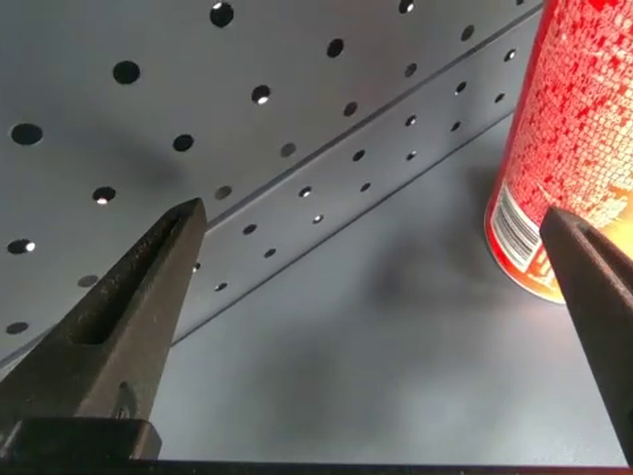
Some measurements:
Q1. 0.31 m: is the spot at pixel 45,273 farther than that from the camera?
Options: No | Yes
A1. No

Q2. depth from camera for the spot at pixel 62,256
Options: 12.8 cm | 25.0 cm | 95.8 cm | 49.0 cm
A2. 12.8 cm

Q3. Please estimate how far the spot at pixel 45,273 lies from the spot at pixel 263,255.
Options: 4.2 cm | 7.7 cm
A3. 7.7 cm

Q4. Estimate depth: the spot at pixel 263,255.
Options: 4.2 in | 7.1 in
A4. 7.1 in

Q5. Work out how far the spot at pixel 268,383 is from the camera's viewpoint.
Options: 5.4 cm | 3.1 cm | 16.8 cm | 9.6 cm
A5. 16.8 cm

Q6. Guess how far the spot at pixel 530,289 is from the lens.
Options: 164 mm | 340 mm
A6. 164 mm

